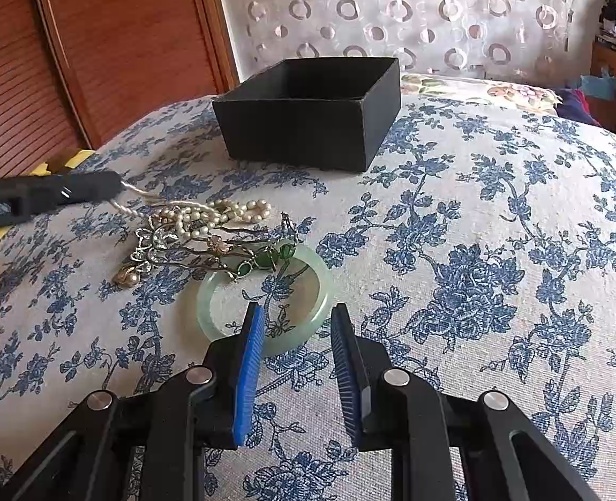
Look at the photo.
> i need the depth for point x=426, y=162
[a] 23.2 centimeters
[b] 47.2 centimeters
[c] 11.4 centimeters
a
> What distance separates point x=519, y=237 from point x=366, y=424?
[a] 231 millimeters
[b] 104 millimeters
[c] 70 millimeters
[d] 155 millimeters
d
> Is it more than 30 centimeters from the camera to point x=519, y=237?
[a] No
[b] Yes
a
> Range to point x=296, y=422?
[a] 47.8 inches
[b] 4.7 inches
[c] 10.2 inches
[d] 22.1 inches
b
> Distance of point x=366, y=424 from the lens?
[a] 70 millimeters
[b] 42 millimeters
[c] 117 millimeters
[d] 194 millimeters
a
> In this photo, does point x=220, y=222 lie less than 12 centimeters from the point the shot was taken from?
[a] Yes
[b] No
b
